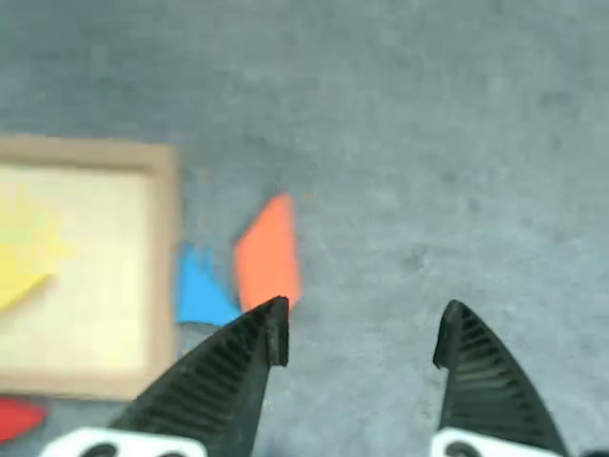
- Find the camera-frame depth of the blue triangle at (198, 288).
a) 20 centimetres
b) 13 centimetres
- a) 20 centimetres
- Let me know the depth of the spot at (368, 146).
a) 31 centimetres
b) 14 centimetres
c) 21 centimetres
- c) 21 centimetres
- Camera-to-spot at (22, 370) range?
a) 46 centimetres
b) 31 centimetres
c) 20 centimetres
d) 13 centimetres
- c) 20 centimetres
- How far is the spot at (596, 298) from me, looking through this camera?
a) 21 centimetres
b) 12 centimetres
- a) 21 centimetres
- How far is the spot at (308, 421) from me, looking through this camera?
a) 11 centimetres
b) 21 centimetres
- b) 21 centimetres
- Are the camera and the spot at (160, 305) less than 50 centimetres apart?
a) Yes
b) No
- a) Yes
